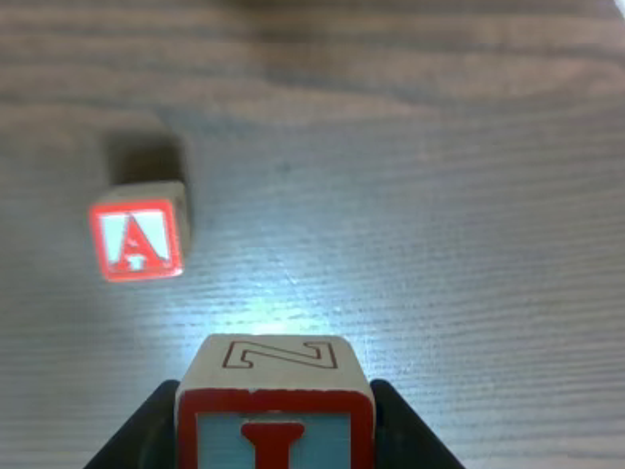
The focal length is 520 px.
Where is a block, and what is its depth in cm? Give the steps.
Location: (273, 394)
Opposite edges: (176, 425), (373, 425)
Span in the image = 373 − 176 = 197 px
Actual span ≈ 3.0 cm
Distance from the camera = focal length × actual span / span in the image = 520 × 3.0 / 197 = 7.9 cm
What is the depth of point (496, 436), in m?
0.245
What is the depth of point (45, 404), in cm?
24.1
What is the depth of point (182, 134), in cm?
20.4
